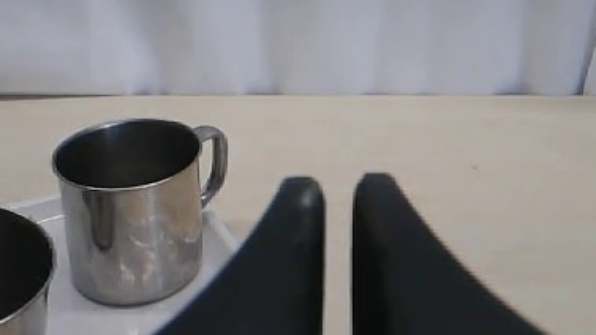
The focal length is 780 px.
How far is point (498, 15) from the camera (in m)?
0.720
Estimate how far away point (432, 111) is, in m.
0.711
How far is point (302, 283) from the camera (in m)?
0.083
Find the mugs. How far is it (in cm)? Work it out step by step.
Location: (133, 212)
Edges: (140, 119), (140, 304)
Size in the image = 304 - 119 = 185 px
Actual size ≈ 10.8 cm
Depth = focal length × actual size / size in the image = 780 × 10.8 / 185 = 45.5 cm
